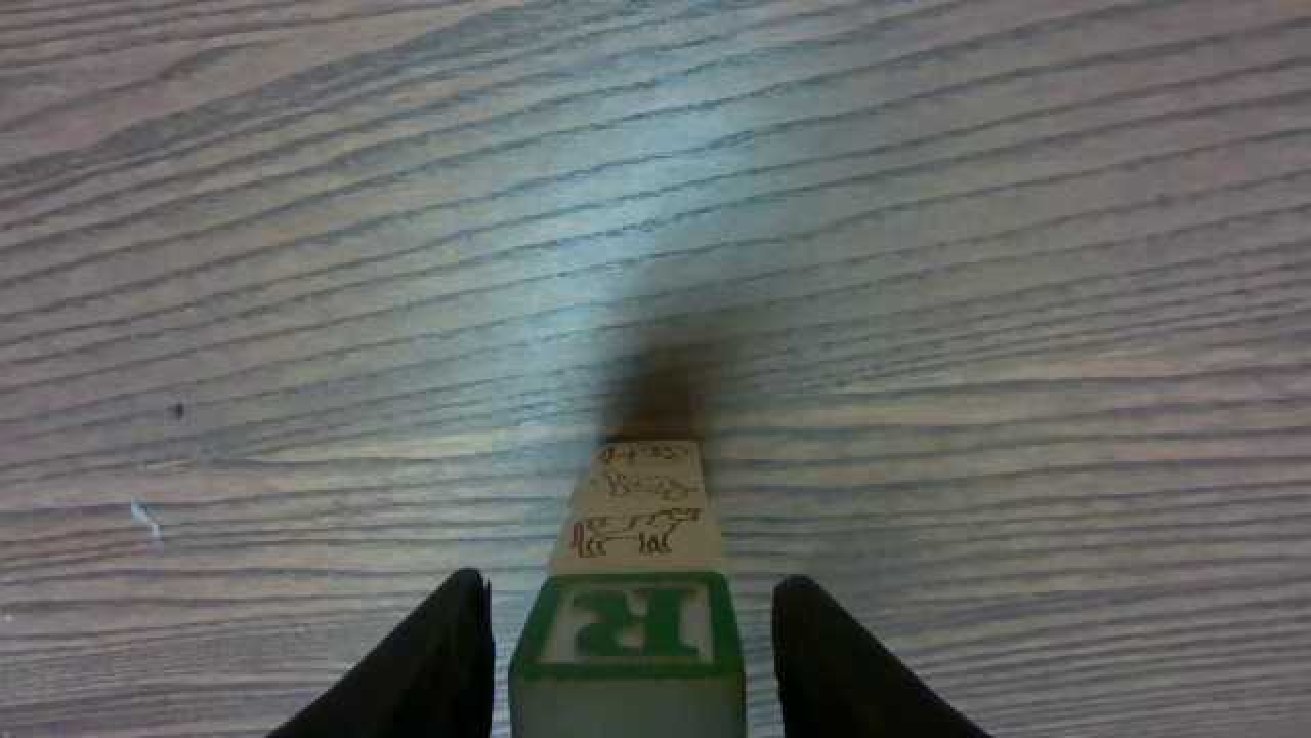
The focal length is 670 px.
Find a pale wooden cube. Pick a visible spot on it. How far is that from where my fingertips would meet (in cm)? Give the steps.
Where the fingertips would meet: pixel (647, 609), depth ≈ 9.5 cm
Pale wooden cube: pixel (625, 667), depth ≈ 8.3 cm
Ahead = object depth - fingertip depth = 8.3 - 9.5 = -1.2 cm
Right of the fingertips ≈ -0.3 cm
Down from the fingertips ≈ 0.3 cm
Total distance = sqrt(ahead^2 + right^2 + down^2) = sqrt((-1.2)^2 + (-0.3)^2 + 0.3^2) = 1.3 cm
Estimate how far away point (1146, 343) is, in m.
0.191
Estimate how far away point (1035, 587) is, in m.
0.201
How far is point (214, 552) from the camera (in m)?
0.207
